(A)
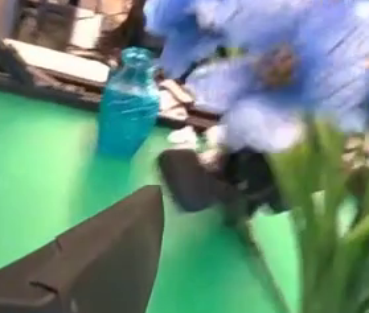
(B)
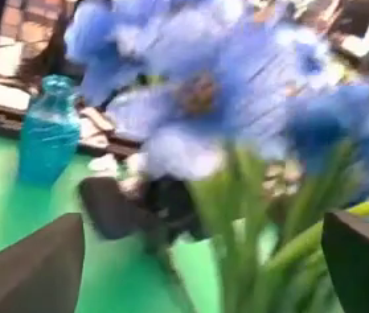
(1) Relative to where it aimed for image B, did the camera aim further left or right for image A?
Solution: left
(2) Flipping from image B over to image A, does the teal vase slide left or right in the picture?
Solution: right
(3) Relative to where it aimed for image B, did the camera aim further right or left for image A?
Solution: left
